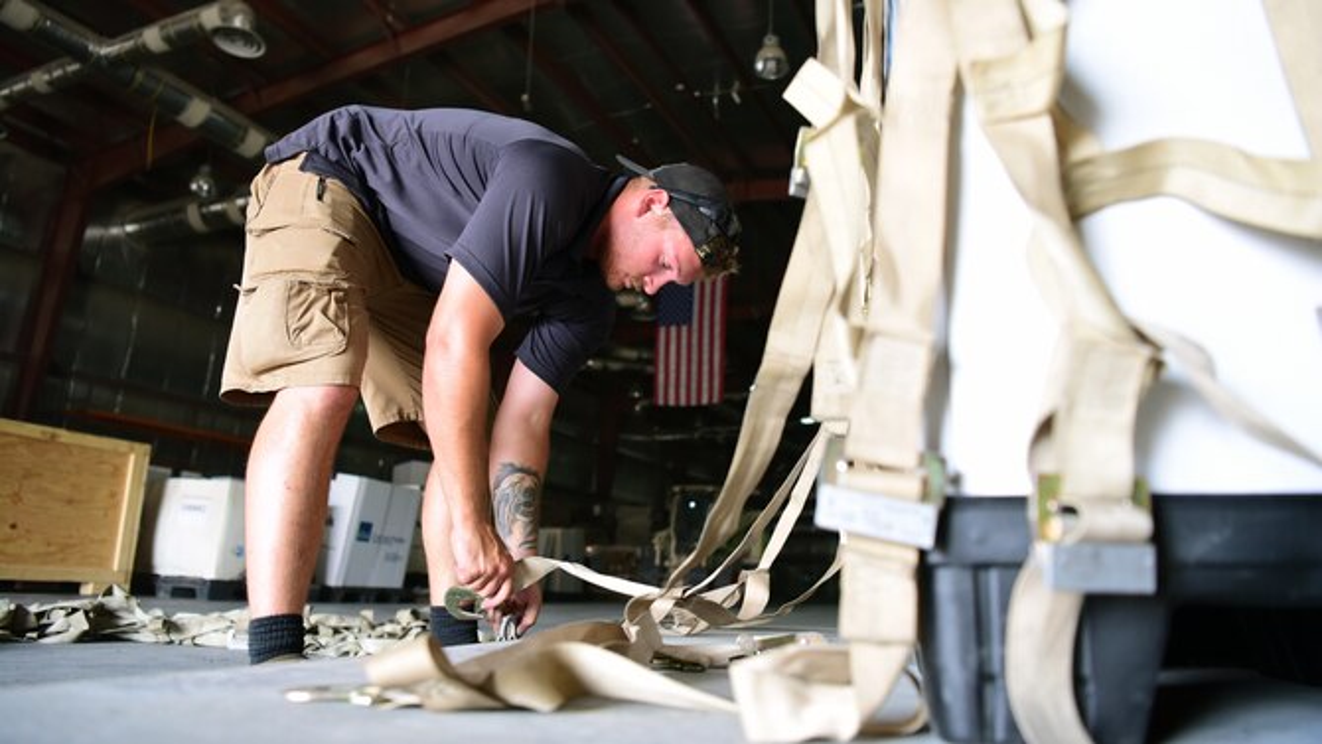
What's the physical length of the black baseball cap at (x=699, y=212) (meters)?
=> 0.28
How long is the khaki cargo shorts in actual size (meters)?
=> 0.51
